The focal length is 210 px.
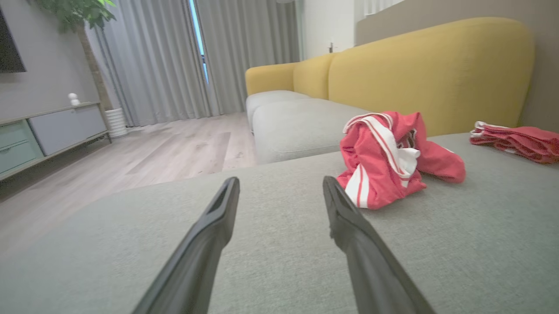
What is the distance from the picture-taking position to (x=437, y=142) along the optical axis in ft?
1.576

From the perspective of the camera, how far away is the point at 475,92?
62.3 cm

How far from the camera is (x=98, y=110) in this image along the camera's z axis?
2.294 m

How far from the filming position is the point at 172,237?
10.53 inches

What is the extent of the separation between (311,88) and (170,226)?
1918mm

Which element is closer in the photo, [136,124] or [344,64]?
[344,64]

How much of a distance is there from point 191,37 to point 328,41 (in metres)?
2.096

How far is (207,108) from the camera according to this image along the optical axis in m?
3.463

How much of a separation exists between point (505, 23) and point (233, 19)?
330.8 centimetres

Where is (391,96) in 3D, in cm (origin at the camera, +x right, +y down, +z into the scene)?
(48.4, -30.4, 91.3)

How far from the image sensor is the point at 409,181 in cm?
28.5

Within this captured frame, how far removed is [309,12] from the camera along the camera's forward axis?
258.6 centimetres

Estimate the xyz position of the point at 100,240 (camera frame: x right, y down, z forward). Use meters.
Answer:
(-0.247, 0.104, 0.285)

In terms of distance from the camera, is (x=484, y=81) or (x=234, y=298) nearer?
(x=234, y=298)

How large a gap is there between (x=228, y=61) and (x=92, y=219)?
3.420 meters

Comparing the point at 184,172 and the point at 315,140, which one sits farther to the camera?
the point at 184,172

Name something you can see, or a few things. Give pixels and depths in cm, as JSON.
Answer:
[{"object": "garment", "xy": [392, 157], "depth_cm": 27.3}]

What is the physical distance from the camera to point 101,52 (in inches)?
116.63
